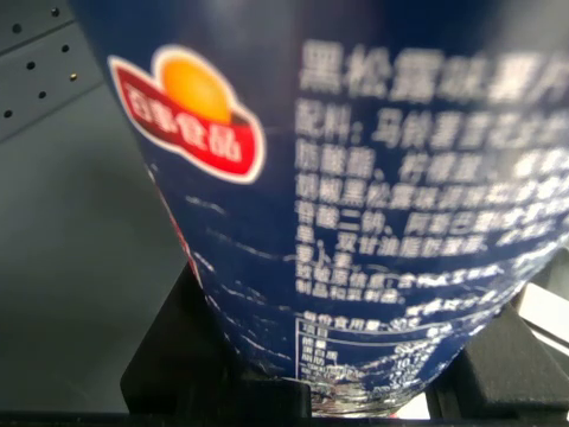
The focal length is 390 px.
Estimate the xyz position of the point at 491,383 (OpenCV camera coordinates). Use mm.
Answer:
(34, 28, 62)

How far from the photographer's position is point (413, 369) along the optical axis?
0.203 feet

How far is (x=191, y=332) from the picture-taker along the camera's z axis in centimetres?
7.3

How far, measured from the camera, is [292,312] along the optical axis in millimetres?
52

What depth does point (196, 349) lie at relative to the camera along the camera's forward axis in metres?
0.07

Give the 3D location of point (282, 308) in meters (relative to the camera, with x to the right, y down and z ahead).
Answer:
(0.000, 0.013, 0.052)

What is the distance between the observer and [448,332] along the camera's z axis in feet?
0.18

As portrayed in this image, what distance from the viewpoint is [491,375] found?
63 mm

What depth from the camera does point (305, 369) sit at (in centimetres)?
6.3

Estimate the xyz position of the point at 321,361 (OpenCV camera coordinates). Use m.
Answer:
(0.006, 0.023, 0.060)

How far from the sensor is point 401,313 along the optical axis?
0.05 meters

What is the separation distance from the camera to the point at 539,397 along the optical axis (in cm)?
6.0
